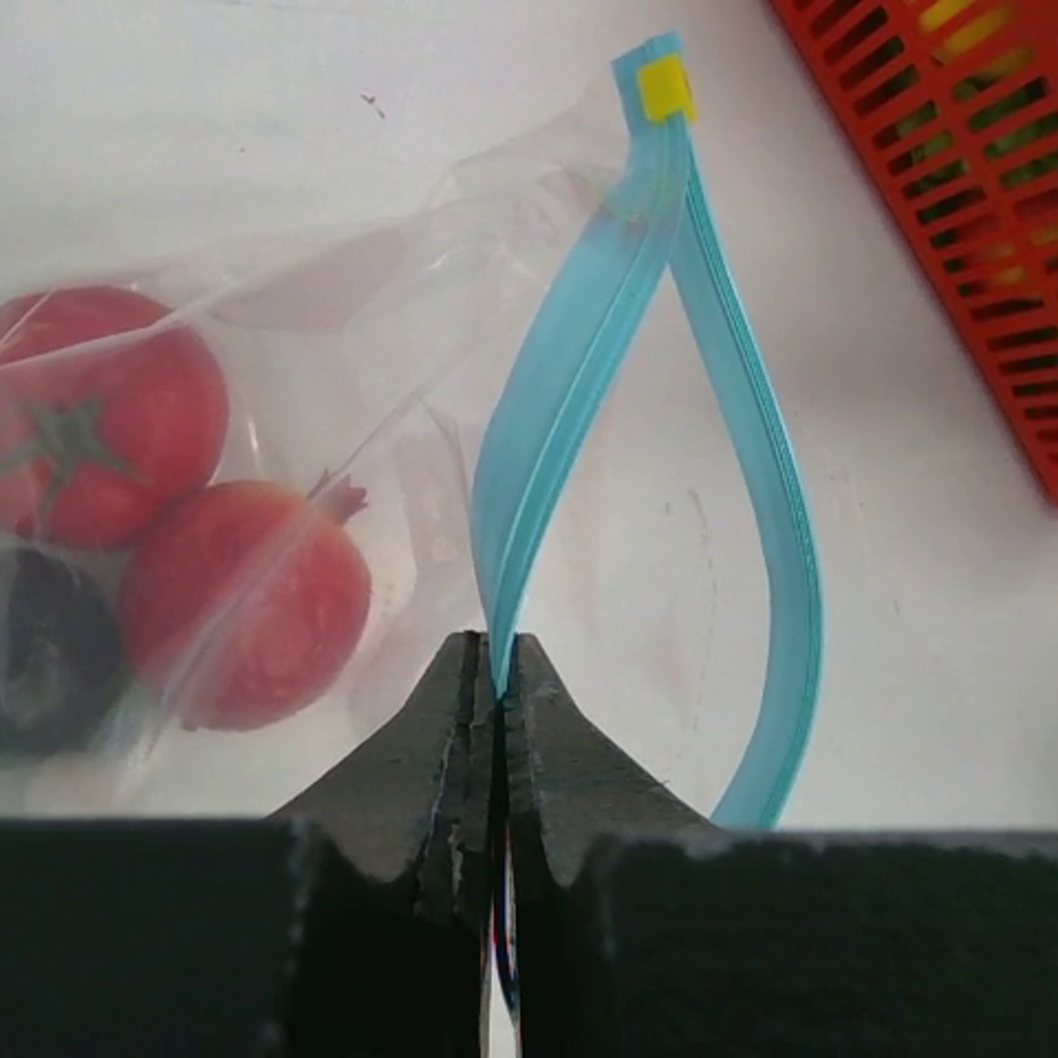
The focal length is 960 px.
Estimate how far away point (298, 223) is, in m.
0.365
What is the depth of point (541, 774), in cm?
8.8
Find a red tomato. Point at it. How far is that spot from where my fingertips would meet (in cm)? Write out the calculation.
Where the fingertips would meet: at (501, 658), depth ≈ 14.9 cm
Red tomato: at (91, 424), depth ≈ 31.3 cm
Forward = object depth − fingertip depth = 31.3 − 14.9 = 16.4 cm
Right of the fingertips ≈ -13.6 cm
Down from the fingertips ≈ -5.6 cm
Distance = √(forward² + right² + down²) = √(16.4² + (-13.6)² + (-5.6)²) = 22.0 cm
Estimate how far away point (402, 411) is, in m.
0.375
